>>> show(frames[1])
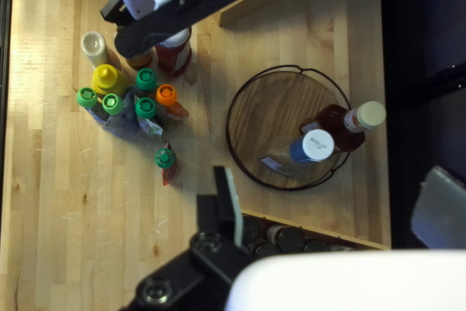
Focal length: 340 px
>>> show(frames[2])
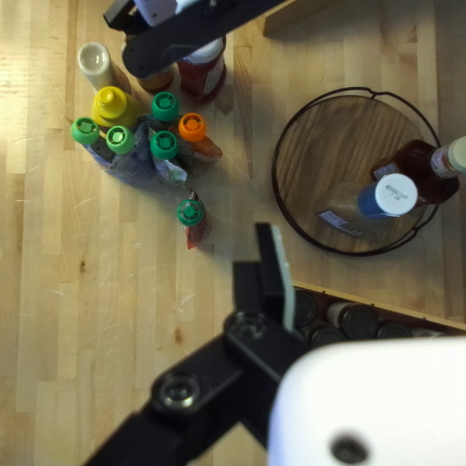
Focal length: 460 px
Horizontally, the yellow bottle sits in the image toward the left.
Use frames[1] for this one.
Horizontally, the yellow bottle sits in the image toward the left.
